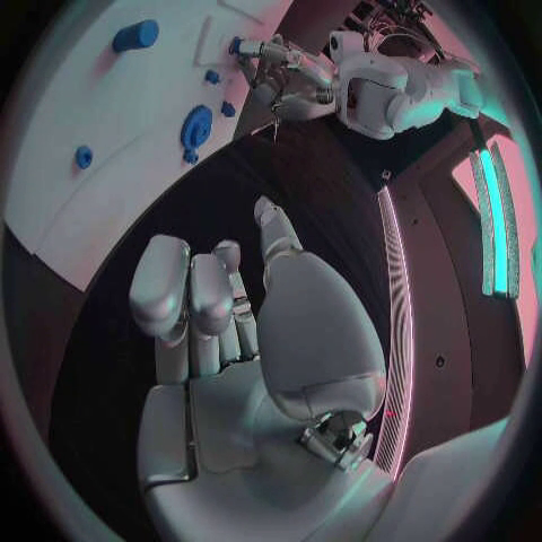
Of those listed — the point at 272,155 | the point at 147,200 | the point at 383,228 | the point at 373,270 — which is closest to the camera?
the point at 147,200

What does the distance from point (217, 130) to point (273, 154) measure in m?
0.83

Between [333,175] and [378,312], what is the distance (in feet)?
3.65

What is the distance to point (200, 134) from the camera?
0.18 meters

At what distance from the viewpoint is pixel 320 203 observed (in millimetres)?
1030

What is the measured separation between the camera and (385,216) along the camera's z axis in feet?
5.88

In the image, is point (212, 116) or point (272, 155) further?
point (272, 155)

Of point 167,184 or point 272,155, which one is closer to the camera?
point 167,184

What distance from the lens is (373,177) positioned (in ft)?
6.67

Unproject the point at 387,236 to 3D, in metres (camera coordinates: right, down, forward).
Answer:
(1.609, -0.368, 1.631)

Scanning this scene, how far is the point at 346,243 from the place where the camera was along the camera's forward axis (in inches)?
42.08

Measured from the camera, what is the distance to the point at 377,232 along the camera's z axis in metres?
1.54

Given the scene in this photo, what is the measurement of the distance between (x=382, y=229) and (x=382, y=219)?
25.5cm

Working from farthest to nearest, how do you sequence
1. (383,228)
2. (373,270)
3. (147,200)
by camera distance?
(383,228) > (373,270) > (147,200)

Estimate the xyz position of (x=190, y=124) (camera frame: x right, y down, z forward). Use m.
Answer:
(-0.106, -0.161, 0.156)

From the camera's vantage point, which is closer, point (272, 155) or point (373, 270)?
point (272, 155)

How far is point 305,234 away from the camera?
33.97 inches

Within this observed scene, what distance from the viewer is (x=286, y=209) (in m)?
0.84

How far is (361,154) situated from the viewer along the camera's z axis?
1901 millimetres

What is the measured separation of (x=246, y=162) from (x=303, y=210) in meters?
0.42

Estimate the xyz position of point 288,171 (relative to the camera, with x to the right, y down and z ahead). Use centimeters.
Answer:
(14.6, -55.3, 95.7)

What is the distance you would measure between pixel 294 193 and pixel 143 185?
2.899ft

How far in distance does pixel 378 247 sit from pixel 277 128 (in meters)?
1.44
